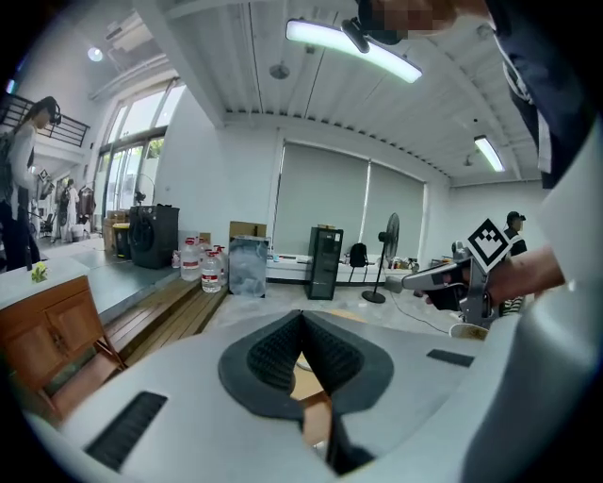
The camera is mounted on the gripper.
1. Where along the depth axis is point x=386, y=247, counting from the camera, in metres? A rough figure will do.
2.1
2. How far does point x=398, y=140 sit from point x=381, y=313, in metres? A rough figure will do.
3.1
3. which one closer to camera, point x=243, y=136 or point x=362, y=160?
point x=243, y=136
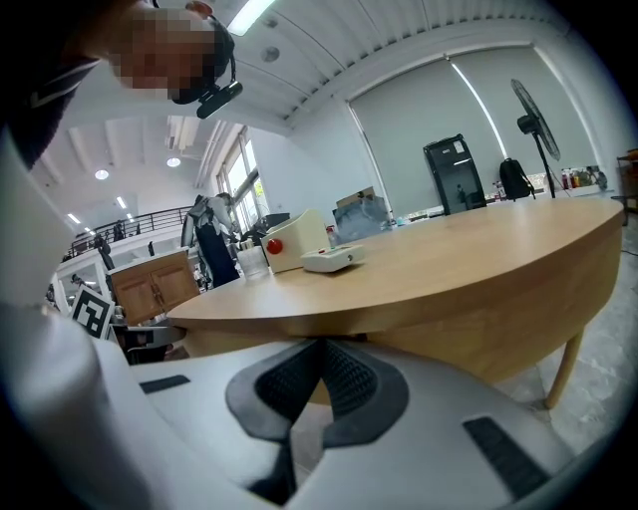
4. Where along the depth axis is point x=302, y=161, counting from the camera, in metres? A rough figure will do.
2.5
5. How far does point x=431, y=200 sit from point x=220, y=301, in metres? A rough figure will do.
2.3
6. which one closer to camera, point x=305, y=315 or point x=388, y=145?
point x=305, y=315
